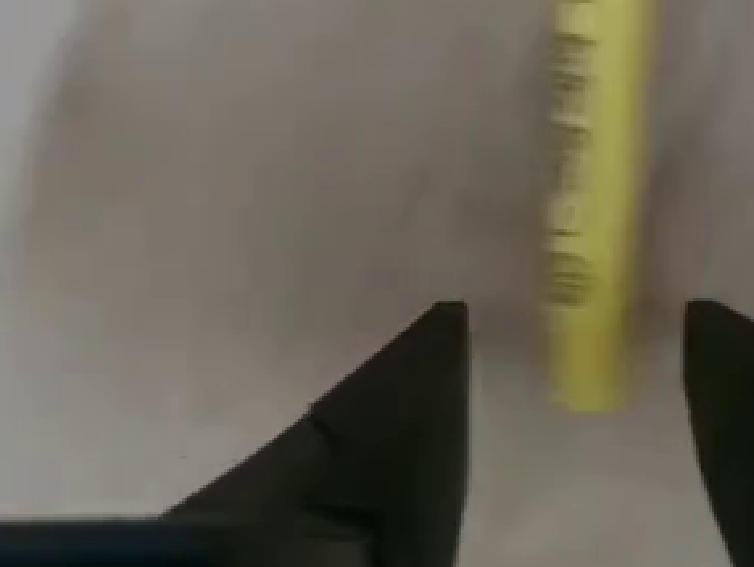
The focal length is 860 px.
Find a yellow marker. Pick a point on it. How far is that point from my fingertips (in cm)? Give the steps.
Where the fingertips would meet: pixel (568, 331), depth ~ 11.0 cm
Yellow marker: pixel (599, 43), depth ~ 9.2 cm
Forward = object depth - fingertip depth = 9.2 - 11.0 = -1.8 cm
Right of the fingertips ~ 0.2 cm
Down from the fingertips ~ -3.4 cm
Straight-line distance = sqrt(forward**2 + right**2 + down**2) = sqrt((-1.8)**2 + 0.2**2 + (-3.4)**2) = 3.9 cm
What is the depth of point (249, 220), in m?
0.099
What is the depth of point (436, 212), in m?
0.099
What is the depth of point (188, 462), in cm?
10.6
